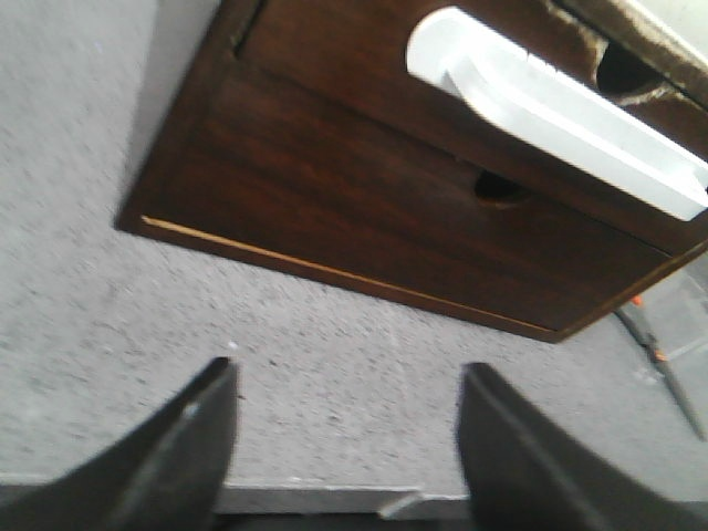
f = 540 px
Are the gripper fingertips closer than 10 inches to the drawer at (340, 49)?
yes
You're trying to reach the white handle. Move left or right?
I'd say right.
How far forward, along the gripper's axis, is the white handle from the tips of the jaws?
Estimated 5.7 inches.
Should the gripper go up or down in the onboard camera view so it's aimed squarely at the white handle?
Direction: up.
